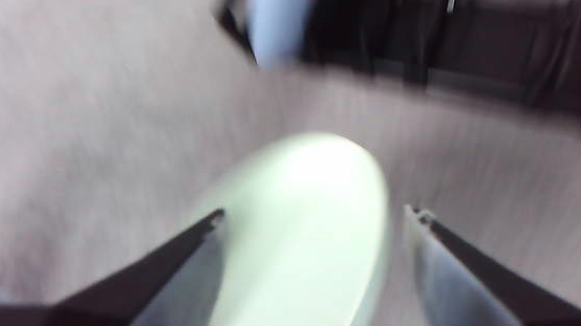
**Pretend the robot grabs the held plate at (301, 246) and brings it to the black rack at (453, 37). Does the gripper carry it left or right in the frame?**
right

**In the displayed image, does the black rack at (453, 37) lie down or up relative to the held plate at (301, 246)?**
up

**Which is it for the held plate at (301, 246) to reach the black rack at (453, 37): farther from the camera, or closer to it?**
farther

